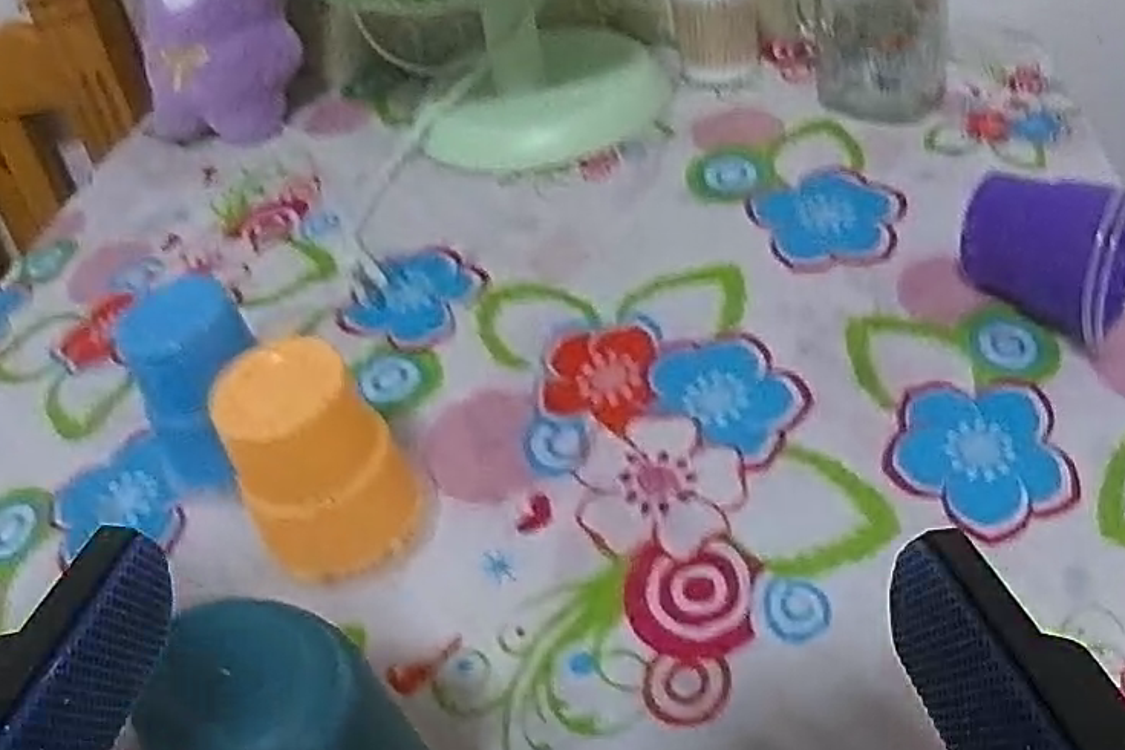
Q1. Would the blue cup at x=268, y=718 sit on the left once the photo is rotated through 180 degrees?
A) no
B) yes
A1. A) no

Q2. On which side should I place a label so it sits over the orange cup at x=326, y=484, right or left?
A) left
B) right
A2. A) left

